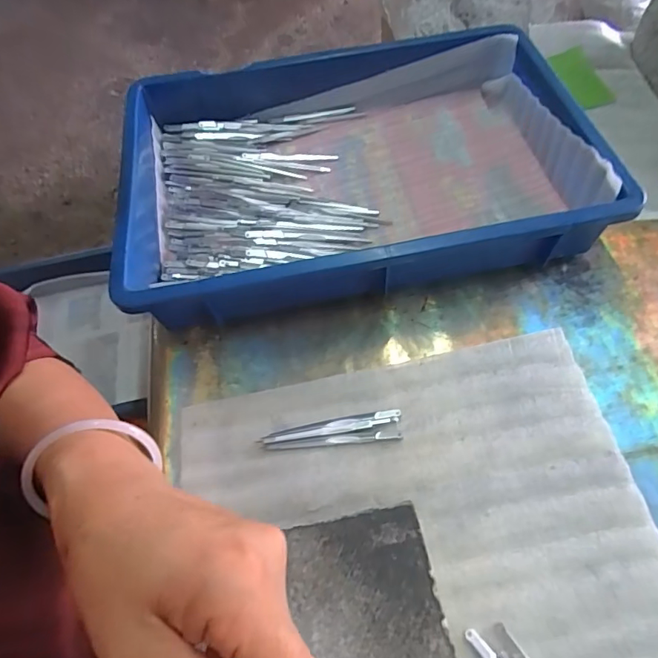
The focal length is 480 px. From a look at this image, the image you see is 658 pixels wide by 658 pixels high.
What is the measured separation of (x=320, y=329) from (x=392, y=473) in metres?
0.138

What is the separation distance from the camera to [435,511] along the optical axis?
34.4cm

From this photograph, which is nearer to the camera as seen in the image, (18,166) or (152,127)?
(152,127)

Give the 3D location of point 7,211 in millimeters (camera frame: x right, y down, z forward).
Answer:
(-880, -326, 1323)

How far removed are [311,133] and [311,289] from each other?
0.243 metres

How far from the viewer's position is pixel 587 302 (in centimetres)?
42.1

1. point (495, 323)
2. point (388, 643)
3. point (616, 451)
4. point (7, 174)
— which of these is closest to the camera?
point (388, 643)

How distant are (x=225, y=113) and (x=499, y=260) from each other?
34.8cm

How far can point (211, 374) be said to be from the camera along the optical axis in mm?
418

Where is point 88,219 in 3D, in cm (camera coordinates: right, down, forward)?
(-64.1, -29.7, 128.4)

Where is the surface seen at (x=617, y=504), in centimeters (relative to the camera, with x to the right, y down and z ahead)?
(19.9, 12.0, 33.5)

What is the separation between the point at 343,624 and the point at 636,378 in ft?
0.949

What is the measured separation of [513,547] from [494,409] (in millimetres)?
97

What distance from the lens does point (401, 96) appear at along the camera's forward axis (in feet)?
1.807

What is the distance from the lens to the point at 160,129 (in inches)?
21.01

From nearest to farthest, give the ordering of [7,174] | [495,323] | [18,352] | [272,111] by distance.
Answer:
[18,352], [495,323], [272,111], [7,174]

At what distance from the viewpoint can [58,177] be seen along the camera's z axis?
4.606ft

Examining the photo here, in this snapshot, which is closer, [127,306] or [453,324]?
[127,306]

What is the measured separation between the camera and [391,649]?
10.40 inches

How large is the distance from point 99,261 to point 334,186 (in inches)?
18.75

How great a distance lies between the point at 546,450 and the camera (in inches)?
14.07

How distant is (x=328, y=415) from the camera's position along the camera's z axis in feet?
1.267

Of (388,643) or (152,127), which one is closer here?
(388,643)
